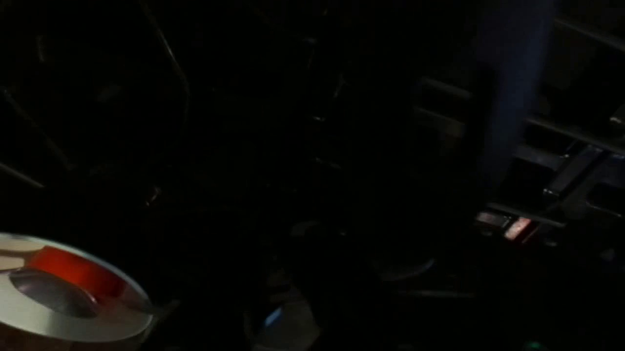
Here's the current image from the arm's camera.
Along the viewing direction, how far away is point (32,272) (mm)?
The camera is 216 mm from point (32,272).
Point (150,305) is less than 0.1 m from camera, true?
no
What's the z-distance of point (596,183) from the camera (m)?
0.264 m, roughly.
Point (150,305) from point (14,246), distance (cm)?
It's about 8.4 cm.
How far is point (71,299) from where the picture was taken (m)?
I'd estimate 0.231 m.
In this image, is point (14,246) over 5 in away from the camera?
yes
